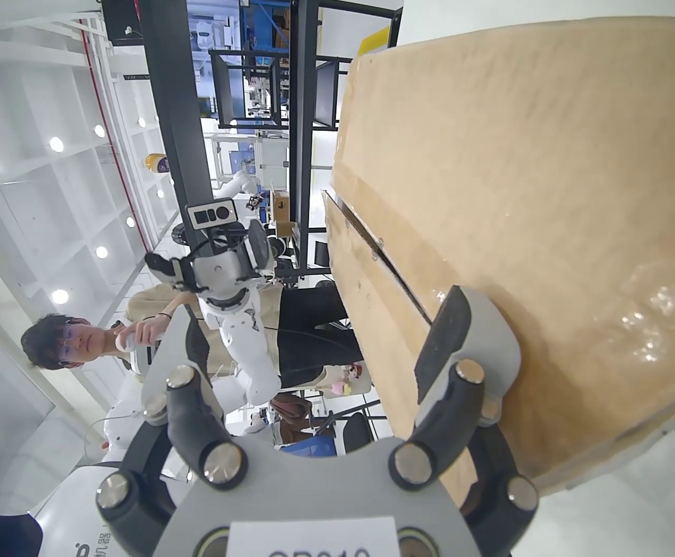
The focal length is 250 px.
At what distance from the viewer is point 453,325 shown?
8.5cm

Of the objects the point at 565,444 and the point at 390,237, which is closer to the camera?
the point at 565,444

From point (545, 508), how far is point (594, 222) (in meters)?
0.332

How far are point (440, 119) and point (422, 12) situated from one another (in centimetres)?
44.1

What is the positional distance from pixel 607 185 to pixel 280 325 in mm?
921

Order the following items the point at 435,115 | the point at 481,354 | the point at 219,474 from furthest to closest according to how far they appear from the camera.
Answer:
the point at 435,115 > the point at 481,354 > the point at 219,474

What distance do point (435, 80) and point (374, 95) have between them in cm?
7.4

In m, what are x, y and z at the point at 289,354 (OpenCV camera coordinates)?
(-0.159, 0.281, 0.888)

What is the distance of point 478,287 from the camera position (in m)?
0.099

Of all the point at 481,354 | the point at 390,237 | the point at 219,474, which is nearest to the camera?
the point at 219,474

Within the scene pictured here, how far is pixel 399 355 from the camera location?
16.7cm

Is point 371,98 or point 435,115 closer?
point 435,115

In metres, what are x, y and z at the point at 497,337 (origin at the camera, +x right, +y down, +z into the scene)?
(0.050, 0.020, 0.078)

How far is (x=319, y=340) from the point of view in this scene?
913mm

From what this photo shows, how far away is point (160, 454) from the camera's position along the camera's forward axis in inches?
2.69

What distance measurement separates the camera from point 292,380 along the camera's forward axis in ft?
4.016

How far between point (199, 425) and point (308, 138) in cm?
68.8

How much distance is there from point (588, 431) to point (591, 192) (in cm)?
6.3

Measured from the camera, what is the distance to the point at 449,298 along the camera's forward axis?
0.094m

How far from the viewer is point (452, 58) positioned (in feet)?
0.337

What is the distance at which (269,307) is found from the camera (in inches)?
35.38

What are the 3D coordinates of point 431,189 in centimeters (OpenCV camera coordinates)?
(4.7, -4.1, 12.4)

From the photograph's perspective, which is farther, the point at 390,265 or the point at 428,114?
the point at 390,265
